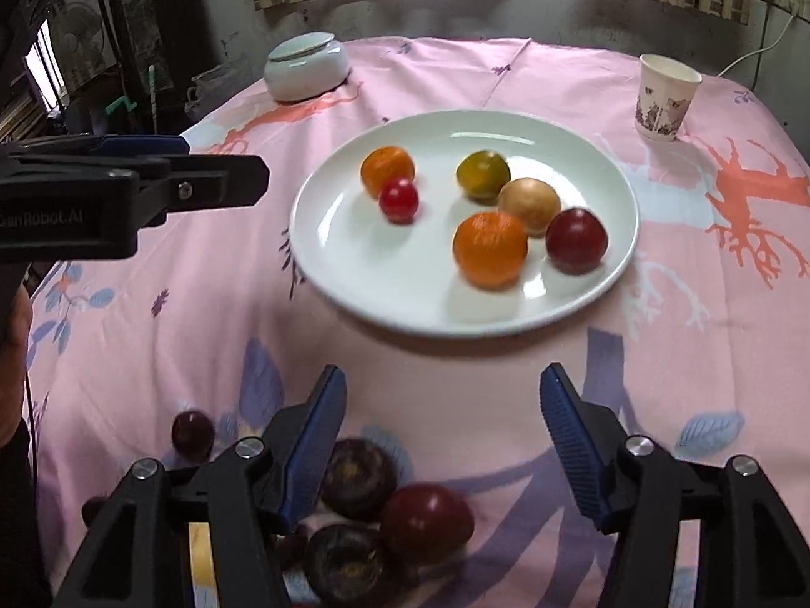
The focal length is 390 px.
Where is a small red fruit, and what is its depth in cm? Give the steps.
Location: (400, 197)
Edges: (393, 179), (404, 224)
Size in the image = sqrt((404 - 393)^2 + (224 - 179)^2) = 46 px
Actual size: about 3.4 cm
Distance from the camera = focal length * actual size / size in the image = 390 * 3.4 / 46 = 28.8 cm
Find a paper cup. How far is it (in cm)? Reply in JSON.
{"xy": [670, 84], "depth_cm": 30.2}
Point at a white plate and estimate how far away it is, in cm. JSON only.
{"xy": [393, 275], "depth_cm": 25.6}
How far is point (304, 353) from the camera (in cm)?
22.6
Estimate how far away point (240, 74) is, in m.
0.956
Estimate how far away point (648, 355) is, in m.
0.201
